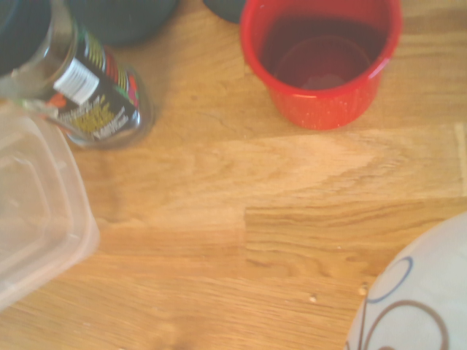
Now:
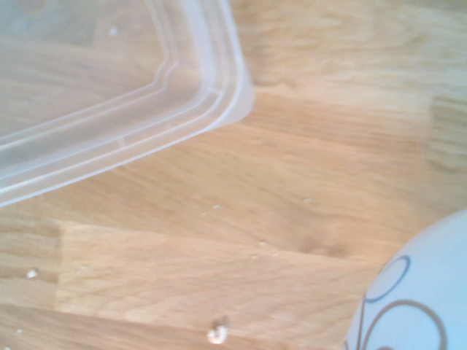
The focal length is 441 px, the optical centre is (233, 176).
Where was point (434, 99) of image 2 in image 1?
[246, 209]
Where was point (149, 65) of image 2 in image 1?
[37, 222]
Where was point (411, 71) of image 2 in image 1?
[225, 191]
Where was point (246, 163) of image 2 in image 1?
[108, 284]
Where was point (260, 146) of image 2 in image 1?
[118, 269]
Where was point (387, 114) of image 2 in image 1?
[211, 227]
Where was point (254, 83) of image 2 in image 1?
[112, 221]
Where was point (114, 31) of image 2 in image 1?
[15, 203]
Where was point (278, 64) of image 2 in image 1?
[128, 203]
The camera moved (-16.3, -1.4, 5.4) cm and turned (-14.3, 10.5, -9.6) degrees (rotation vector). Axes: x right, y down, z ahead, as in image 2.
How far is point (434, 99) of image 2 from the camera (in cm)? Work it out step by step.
Same point in image 1: (246, 209)
Lens distortion: small
Without the rotation = (246, 209) rotated by (14.3, -10.5, 9.6) degrees = (168, 93)
Disparity in x = 168 - 434 = -266 px
Pixels from centre = 168 - 233 = -65 px
Depth = (focal length × move right - pixels from centre × move ahead) / disparity = (441 × (-16.3) - (-65) × 5.4) / (-266) = (-7188.3 - (-351)) / (-266) = -6837.3 / (-266) = 25.7 cm
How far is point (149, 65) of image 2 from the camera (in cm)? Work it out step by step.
Same point in image 1: (37, 222)
Lens distortion: small
Without the rotation = (37, 222) rotated by (14.3, -10.5, 9.6) degrees = (-70, 65)
Disparity in x = -70 - 149 = -219 px
Pixels from centre = -70 - 233 = -303 px
Depth = (focal length × move right - pixels from centre × move ahead) / disparity = (441 × (-16.3) - (-303) × 5.4) / (-219) = (-7188.3 - (-1636.2)) / (-219) = -5552.1 / (-219) = 25.4 cm
